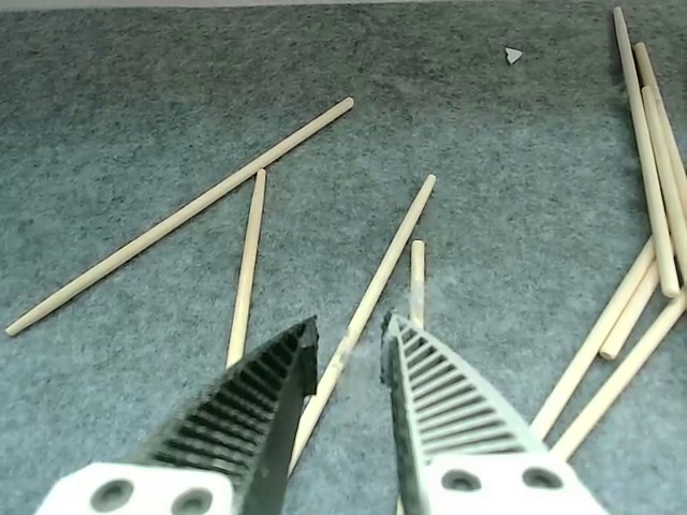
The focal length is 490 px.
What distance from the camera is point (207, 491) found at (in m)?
0.075

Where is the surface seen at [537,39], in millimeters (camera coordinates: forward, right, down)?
(271, 112, -117)

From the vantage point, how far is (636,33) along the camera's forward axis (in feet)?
0.908

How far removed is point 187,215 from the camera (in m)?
0.206

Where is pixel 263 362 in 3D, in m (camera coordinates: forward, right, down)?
(0.119, -0.017, 0.027)

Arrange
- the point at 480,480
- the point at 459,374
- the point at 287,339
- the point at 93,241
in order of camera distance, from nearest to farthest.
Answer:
1. the point at 480,480
2. the point at 459,374
3. the point at 287,339
4. the point at 93,241

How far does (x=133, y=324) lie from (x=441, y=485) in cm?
14.9

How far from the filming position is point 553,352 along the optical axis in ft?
0.617

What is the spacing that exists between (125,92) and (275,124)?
75 mm

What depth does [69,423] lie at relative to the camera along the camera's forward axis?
168 millimetres

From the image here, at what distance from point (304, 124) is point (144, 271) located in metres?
0.099

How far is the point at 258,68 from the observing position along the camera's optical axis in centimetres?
24.9

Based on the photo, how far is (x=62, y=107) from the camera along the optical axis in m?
0.231

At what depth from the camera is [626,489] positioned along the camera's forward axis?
167 mm

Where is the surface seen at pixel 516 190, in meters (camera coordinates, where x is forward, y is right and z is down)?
(0.222, 0.083, -0.028)

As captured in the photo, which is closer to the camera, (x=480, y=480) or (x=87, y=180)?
(x=480, y=480)

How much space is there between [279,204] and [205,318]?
58 millimetres

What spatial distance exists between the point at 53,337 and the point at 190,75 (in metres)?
0.139

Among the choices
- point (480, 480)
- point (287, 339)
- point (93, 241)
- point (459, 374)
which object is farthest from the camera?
point (93, 241)

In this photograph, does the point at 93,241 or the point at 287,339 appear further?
the point at 93,241

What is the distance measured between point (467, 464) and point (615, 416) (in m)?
0.141

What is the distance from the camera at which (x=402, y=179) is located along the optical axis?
22.1cm

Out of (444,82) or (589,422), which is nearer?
(589,422)
